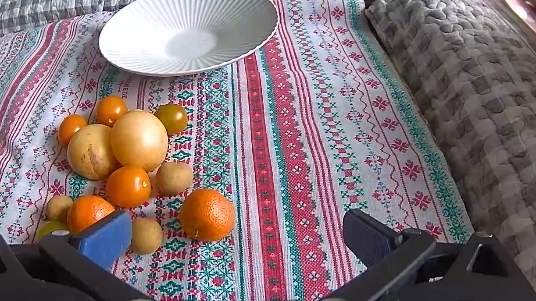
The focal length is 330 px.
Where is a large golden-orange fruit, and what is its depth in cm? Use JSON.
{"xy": [138, 134], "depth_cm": 24.8}
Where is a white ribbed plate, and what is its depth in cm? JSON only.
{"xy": [199, 27], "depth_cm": 40.7}
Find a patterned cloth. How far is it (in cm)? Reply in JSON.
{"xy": [309, 130], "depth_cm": 28.7}
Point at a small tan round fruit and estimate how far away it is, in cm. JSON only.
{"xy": [148, 235], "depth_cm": 21.1}
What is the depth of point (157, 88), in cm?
32.7
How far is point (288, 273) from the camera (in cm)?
20.2
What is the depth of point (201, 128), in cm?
30.2
